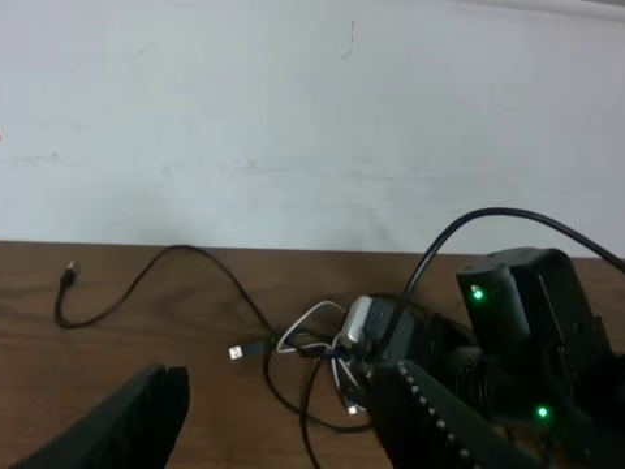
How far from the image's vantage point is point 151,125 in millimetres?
453

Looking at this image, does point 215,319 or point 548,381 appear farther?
point 215,319

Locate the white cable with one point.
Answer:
[306,314]

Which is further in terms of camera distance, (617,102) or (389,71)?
(617,102)

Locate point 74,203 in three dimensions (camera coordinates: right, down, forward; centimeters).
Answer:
(-30.2, -3.9, 51.4)

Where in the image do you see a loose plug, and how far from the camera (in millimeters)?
[237,352], 493 millimeters

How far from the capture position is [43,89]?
0.406 meters

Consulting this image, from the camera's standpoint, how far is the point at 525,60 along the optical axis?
463 mm

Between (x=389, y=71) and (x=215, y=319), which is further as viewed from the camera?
(x=215, y=319)

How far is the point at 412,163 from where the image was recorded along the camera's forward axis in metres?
0.542

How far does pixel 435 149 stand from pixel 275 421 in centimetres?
36.8

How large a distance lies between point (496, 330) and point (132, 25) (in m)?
0.400

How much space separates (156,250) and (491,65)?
47.0 centimetres

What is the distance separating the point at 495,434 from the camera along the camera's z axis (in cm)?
6.4

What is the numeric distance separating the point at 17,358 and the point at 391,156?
489mm

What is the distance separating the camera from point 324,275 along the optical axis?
0.607 m

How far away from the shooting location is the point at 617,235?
708 millimetres

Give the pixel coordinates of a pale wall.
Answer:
(251, 117)

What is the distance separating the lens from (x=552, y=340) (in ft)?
0.898

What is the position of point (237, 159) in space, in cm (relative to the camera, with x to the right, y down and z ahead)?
(-9.0, -9.0, 50.2)
